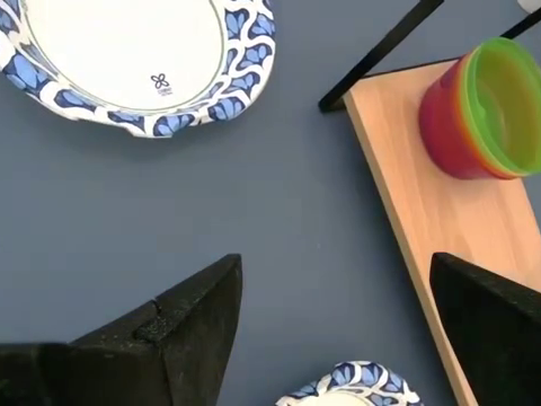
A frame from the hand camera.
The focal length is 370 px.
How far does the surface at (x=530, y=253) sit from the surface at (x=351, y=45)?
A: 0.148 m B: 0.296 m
B
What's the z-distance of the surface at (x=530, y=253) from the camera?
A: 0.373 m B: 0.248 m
A
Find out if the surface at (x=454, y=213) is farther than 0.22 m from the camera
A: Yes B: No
A
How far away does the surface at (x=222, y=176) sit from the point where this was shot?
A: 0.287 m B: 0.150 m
A
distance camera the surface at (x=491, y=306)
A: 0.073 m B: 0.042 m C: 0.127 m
A
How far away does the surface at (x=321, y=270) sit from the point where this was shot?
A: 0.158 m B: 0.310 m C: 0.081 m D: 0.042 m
B
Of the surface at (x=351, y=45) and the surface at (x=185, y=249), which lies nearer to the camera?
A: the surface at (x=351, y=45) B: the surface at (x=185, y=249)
B
